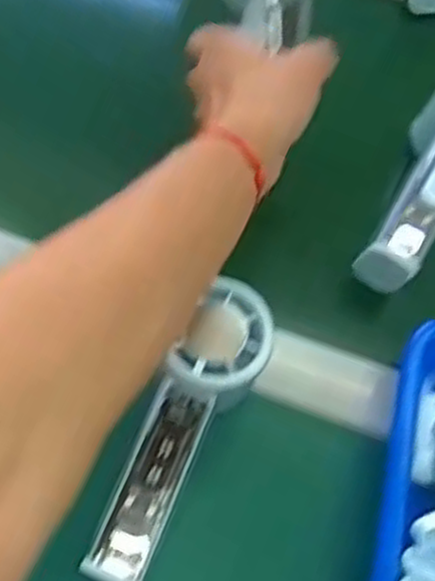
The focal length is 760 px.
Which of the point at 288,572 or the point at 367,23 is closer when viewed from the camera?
the point at 288,572

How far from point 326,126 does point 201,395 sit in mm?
332

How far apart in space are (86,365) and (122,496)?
12.4cm

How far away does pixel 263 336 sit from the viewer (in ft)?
1.239

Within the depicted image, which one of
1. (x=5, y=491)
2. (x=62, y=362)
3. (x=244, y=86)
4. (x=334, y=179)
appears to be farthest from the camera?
(x=334, y=179)

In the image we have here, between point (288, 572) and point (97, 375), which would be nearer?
point (97, 375)

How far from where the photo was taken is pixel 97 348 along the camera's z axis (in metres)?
0.258

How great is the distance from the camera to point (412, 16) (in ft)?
1.906

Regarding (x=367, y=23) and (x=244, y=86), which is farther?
(x=367, y=23)

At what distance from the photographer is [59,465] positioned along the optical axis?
24.4 centimetres

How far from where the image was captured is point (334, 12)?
58.3 centimetres

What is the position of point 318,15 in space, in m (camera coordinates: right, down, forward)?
(0.073, -0.204, 0.583)

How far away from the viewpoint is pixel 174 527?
39.6cm

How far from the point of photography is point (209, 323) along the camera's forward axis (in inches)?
14.95

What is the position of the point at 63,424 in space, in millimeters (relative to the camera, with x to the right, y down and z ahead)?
(-51, 44, 246)

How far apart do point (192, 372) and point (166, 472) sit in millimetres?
49

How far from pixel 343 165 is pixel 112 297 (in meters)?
0.420

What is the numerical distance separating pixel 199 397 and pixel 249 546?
8.9 centimetres

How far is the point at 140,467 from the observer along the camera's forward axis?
36.3cm

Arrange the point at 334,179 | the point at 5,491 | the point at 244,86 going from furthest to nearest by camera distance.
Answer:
the point at 334,179 > the point at 244,86 > the point at 5,491

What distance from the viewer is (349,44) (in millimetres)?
598

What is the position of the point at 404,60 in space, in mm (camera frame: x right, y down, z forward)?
(140, -173, 601)
